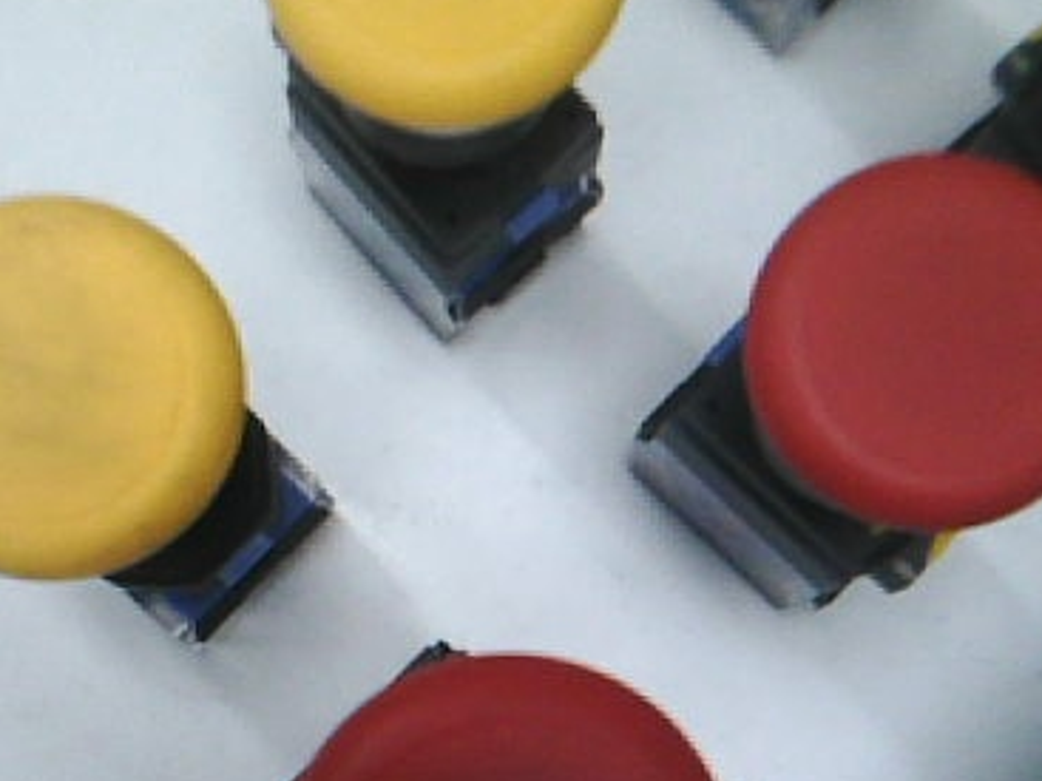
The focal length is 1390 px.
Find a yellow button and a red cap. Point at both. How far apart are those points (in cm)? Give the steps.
Yellow button: at (52, 362), depth ≈ 13.9 cm
Red cap: at (935, 308), depth ≈ 14.0 cm
Difference in the image plane ≈ 8.8 cm
Depth difference = 14.0 - 13.9 = 0.1 cm
Distance = sqrt(difference in the image plane^2 + depth difference^2) = sqrt(8.8^2 + 0.1^2) = 8.8 cm
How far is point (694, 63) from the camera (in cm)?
22.2
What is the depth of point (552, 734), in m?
0.12
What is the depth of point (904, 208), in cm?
14.1
